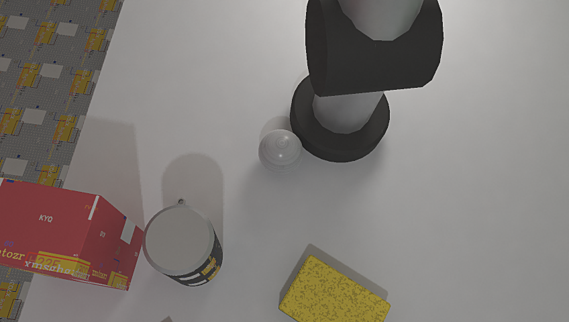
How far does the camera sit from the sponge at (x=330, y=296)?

0.464 metres

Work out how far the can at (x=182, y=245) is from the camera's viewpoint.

0.380 metres

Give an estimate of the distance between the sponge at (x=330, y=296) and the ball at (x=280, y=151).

0.175 metres

